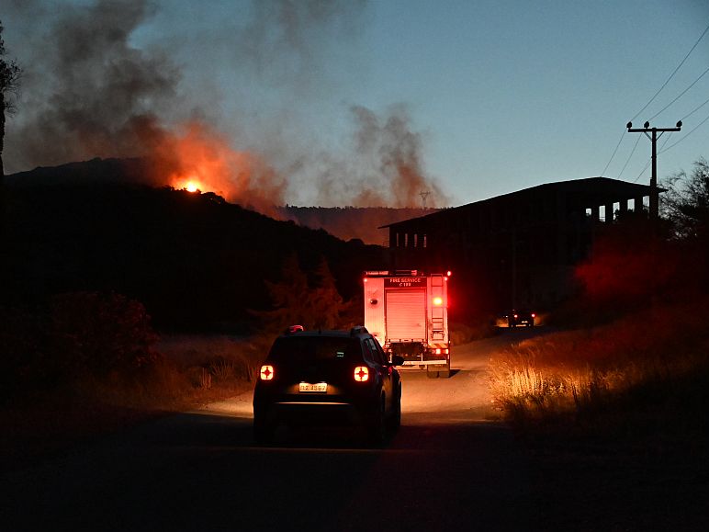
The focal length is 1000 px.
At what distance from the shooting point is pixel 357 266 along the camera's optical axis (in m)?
76.3

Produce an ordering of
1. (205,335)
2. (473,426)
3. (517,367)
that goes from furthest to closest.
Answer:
(205,335), (517,367), (473,426)

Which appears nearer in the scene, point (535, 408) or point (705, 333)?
point (535, 408)

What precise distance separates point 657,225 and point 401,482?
148ft

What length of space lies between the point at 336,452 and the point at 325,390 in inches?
42.5

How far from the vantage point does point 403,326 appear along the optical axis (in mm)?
30494

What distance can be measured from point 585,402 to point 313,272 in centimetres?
3189

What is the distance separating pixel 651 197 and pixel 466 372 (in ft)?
78.6

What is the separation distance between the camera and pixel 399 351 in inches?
1188

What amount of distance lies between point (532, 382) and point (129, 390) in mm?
8624

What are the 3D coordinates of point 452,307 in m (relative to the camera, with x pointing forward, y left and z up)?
(75.18, -7.37, -3.12)

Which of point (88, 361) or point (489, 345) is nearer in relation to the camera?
point (88, 361)

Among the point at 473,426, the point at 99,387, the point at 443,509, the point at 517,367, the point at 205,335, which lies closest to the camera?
the point at 443,509

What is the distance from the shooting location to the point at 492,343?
4735 centimetres

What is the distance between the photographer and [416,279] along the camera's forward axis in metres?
30.6

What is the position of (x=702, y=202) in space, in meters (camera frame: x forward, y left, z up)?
(42.85, -14.88, 2.71)

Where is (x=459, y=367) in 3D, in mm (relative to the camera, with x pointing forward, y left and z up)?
(34964, -3685, -3541)

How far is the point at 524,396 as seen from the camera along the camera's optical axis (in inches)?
790

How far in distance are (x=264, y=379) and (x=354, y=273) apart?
5749 centimetres

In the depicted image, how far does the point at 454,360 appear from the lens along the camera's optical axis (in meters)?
38.7

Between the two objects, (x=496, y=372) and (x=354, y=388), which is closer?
(x=354, y=388)

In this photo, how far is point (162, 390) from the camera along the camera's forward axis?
22.5 metres

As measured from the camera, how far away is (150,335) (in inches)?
927
